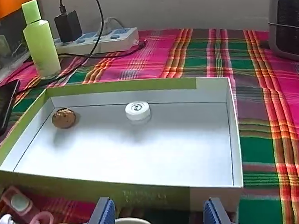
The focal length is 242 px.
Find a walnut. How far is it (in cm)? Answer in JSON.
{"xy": [64, 118], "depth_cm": 26.8}
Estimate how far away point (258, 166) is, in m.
0.21
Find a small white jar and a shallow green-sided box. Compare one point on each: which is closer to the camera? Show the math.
Small white jar: pixel (138, 112), depth ≈ 25.6 cm
Shallow green-sided box: pixel (151, 194), depth ≈ 17.6 cm
Comparison: 17.6 < 25.6
Answer: shallow green-sided box
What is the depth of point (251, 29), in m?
0.54
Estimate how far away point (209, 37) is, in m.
0.45
